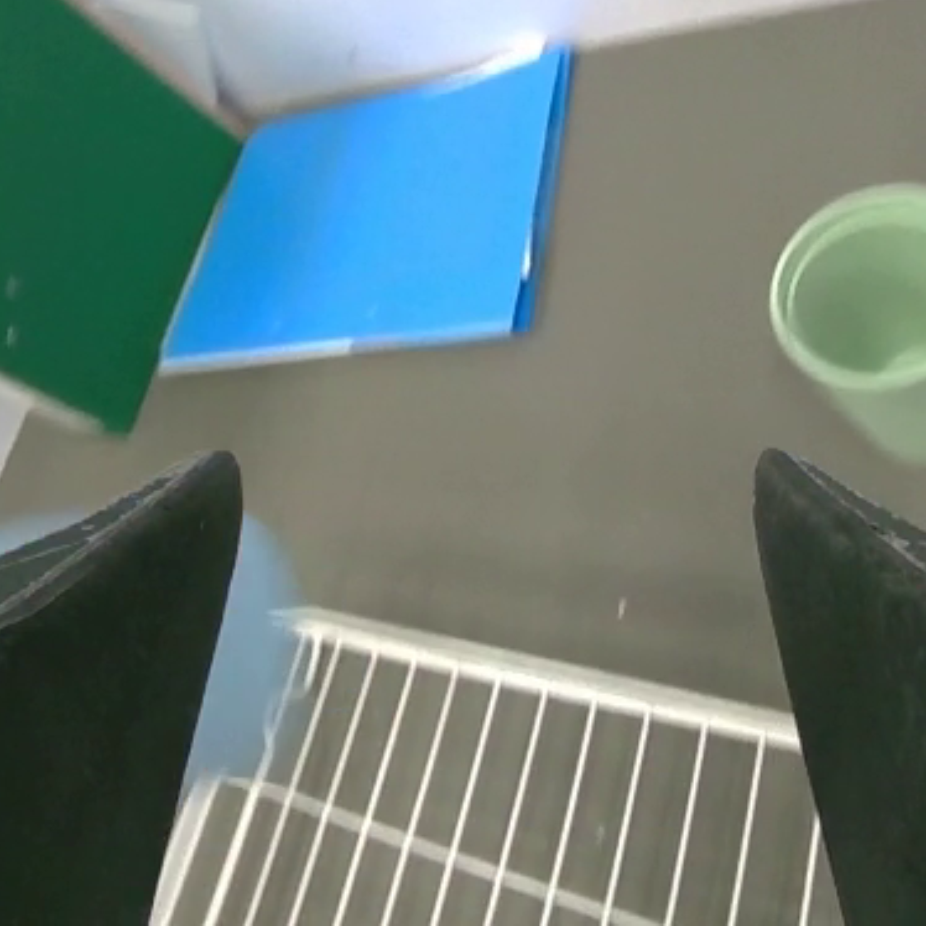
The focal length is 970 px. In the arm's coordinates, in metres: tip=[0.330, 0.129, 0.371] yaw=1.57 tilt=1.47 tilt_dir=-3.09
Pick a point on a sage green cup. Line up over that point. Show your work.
Sage green cup: pixel (887, 320)
Where the gripper would land: (884, 795)
Error right in the picture ≈ 0.051 m
Error up in the picture ≈ 0.201 m
Picture right, in the arm's axes = (cos(yaw), sin(yaw)) = (cos(1.57), sin(1.57)) = (0.001, 1.000)
Picture up, in the arm's axes = (-sin(yaw), cos(yaw)) = (-1.000, 0.001)
Move = error right · picture right + error up · picture up = 0.051 · (0.001, 1.000) + 0.201 · (-1.000, 0.001) = (-0.201, 0.051) m
New position = tip + move = (0.330, 0.129) + (-0.201, 0.051) = (0.129, 0.180) m
Length of the move = √((-0.201)² + 0.051²) = 0.207 m
Lined up before moving (within 0.02 m)? 0.207 ≥ 0.02, so no
